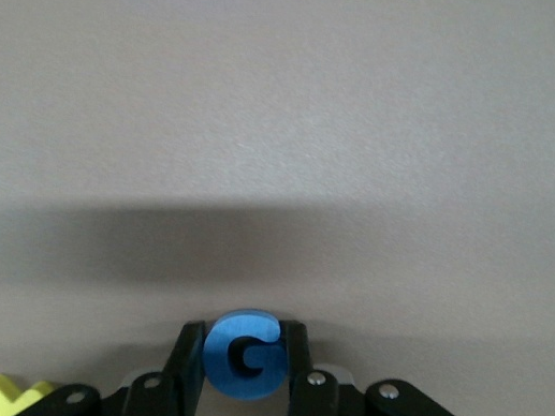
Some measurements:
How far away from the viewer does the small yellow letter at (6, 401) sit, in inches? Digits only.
5.9
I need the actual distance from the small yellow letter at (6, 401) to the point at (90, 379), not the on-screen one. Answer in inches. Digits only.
1.1
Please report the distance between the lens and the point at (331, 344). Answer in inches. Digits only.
6.4
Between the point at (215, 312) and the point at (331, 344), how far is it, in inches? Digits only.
1.8
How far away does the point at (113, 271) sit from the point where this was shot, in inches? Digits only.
6.3
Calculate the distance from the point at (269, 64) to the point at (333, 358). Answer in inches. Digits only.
4.6
